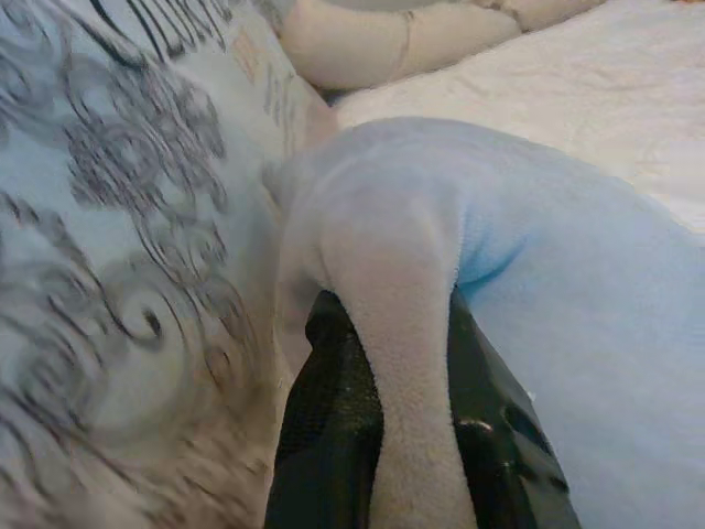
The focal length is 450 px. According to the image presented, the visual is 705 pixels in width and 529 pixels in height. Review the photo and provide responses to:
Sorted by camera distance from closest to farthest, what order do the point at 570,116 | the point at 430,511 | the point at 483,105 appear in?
the point at 430,511 < the point at 570,116 < the point at 483,105

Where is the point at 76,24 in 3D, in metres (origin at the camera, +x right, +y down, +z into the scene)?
(-0.114, -0.100, 0.184)

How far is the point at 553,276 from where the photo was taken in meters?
0.119

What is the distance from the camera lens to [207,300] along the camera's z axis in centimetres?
18.2

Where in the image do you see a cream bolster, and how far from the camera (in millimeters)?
(375, 45), 912 millimeters

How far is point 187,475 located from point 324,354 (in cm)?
9.6

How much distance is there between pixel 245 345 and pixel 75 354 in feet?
0.269

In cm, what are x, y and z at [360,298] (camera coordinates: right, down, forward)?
(0.1, 0.5, 7.1)

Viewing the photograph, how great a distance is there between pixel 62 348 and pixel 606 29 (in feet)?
3.476

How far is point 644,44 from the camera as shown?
2.489 ft

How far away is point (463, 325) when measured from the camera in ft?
0.227

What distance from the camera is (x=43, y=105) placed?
145 mm

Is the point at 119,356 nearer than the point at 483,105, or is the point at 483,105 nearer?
the point at 119,356

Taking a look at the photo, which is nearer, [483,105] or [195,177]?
[195,177]

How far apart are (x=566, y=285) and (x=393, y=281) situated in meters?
0.069

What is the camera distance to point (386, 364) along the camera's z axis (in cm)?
6.4

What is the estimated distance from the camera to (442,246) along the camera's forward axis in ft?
0.264

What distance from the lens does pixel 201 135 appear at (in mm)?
248
